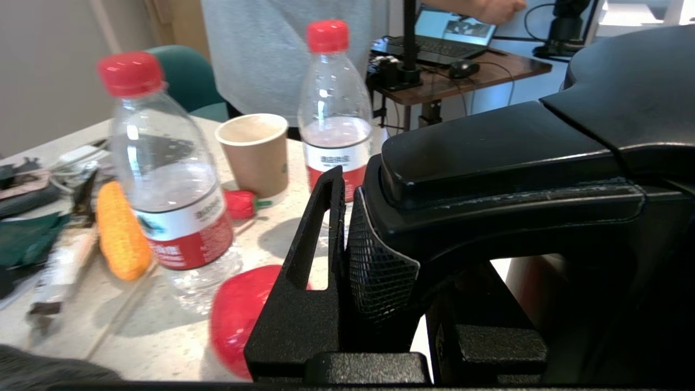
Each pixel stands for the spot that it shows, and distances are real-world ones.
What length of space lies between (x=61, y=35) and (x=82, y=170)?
144.1 cm

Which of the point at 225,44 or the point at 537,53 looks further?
the point at 537,53

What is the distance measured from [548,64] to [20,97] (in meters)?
1.852

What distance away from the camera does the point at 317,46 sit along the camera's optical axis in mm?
270

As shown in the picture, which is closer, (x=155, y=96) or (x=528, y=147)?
(x=528, y=147)

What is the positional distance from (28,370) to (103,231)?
0.455 feet

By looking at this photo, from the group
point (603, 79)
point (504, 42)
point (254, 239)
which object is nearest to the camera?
point (603, 79)

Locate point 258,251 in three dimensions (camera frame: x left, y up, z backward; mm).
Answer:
(94, -53, -371)

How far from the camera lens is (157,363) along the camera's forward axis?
272mm

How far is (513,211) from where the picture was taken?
0.209 feet

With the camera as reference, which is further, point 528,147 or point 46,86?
point 46,86

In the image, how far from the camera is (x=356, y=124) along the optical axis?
0.299 meters

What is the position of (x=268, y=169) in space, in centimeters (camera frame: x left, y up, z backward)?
(9.0, 3.5, -39.9)

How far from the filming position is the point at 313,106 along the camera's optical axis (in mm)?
289

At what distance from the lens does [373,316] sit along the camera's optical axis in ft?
0.271

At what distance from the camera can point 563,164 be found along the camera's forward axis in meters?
0.063

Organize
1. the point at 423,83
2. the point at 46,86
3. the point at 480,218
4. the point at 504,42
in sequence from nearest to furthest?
the point at 480,218, the point at 423,83, the point at 504,42, the point at 46,86

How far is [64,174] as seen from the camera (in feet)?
1.512

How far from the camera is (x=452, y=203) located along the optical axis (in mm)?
68

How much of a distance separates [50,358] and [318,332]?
0.999ft

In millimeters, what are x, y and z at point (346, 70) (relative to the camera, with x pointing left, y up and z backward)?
(1, 103, -281)

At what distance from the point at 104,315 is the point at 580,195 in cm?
37.2

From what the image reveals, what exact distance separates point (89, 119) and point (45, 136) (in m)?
0.201
